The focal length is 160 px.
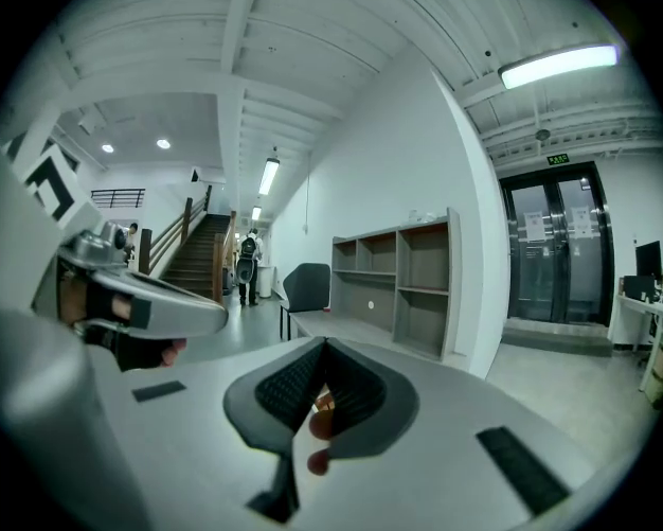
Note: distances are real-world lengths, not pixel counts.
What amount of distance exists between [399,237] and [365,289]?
0.47m

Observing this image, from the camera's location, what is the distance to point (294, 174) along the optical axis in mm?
2657

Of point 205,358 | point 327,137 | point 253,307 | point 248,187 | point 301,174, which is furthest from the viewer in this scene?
point 248,187

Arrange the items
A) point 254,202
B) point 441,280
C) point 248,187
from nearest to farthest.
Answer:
1. point 441,280
2. point 248,187
3. point 254,202

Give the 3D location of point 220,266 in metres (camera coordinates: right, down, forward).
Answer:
(-1.883, 0.024, 2.394)

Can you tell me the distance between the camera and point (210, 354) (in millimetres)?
1059

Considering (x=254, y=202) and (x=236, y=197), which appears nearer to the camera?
(x=236, y=197)

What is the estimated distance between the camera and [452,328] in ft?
1.71

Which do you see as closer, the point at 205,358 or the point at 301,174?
the point at 205,358

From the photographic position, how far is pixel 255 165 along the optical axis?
7.932 feet

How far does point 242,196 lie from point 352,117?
3.44 m

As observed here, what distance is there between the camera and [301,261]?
7.346ft

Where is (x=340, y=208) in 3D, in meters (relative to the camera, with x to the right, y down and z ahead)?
(0.082, -0.517, 1.388)

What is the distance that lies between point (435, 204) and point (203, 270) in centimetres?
395.4

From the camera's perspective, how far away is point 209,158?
3704mm

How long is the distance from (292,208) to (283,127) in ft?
4.35

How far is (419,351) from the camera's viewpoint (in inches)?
23.60

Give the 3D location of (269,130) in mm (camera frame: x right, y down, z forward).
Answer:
(-822, -1795, 1661)

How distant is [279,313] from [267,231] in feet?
10.32

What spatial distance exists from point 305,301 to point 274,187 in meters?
2.96

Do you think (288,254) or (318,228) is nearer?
(318,228)

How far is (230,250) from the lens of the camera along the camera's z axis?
154.90 inches

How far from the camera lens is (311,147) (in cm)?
203.4
